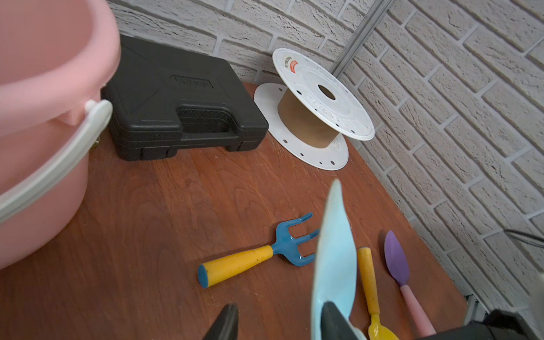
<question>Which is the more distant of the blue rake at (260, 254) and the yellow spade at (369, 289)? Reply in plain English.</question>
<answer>Of the blue rake at (260, 254) and the yellow spade at (369, 289), the camera is farther from the yellow spade.</answer>
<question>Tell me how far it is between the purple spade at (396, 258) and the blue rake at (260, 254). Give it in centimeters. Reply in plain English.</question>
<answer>The distance of the purple spade at (396, 258) from the blue rake at (260, 254) is about 32.9 centimeters.</answer>
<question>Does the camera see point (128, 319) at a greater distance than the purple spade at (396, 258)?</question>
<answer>No</answer>
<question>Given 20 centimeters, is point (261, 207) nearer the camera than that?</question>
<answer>No</answer>
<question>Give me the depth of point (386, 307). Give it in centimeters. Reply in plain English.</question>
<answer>Point (386, 307) appears at a camera distance of 36.2 centimeters.</answer>
